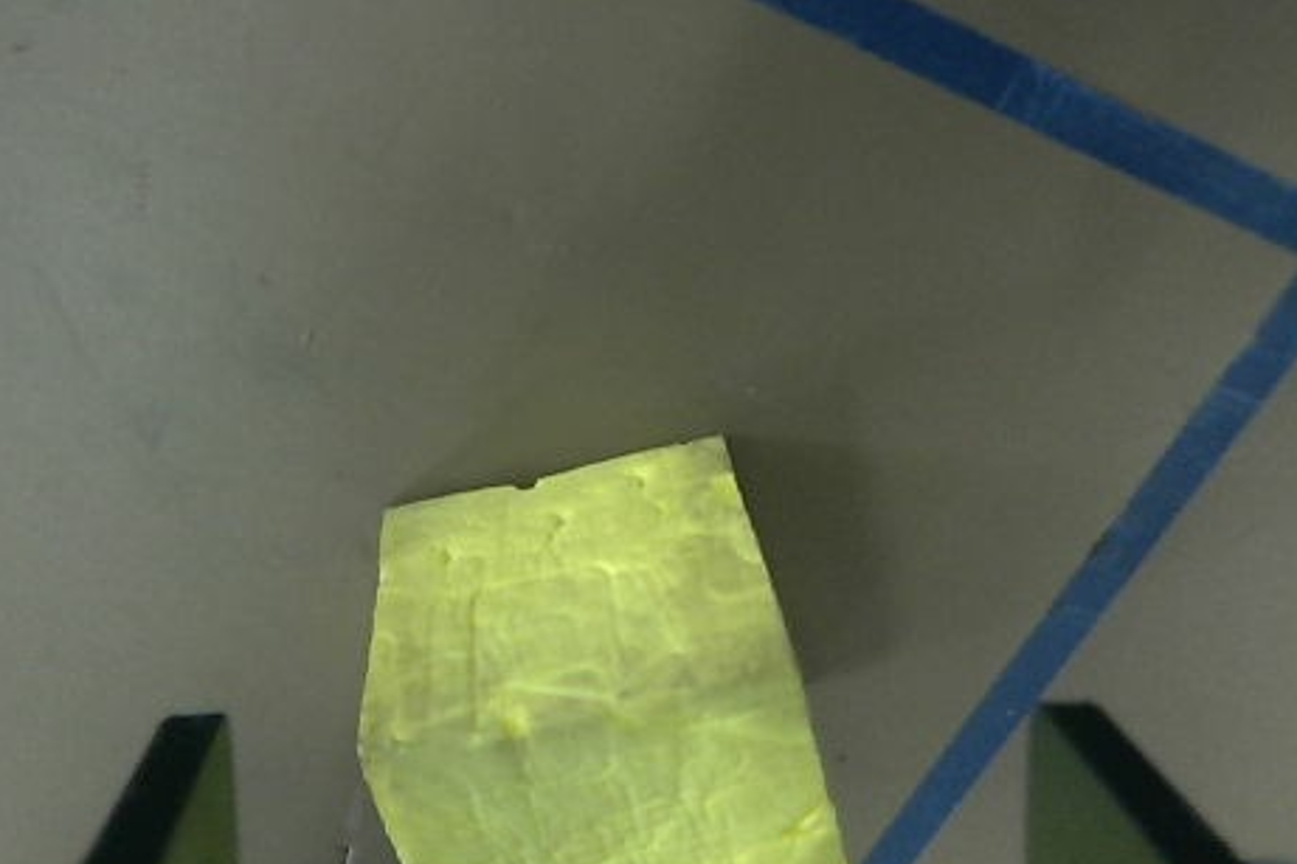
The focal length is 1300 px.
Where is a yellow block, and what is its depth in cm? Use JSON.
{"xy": [589, 758], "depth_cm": 18.0}
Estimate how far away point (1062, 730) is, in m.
0.14
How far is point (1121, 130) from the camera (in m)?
0.21
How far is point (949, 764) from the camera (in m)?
0.26
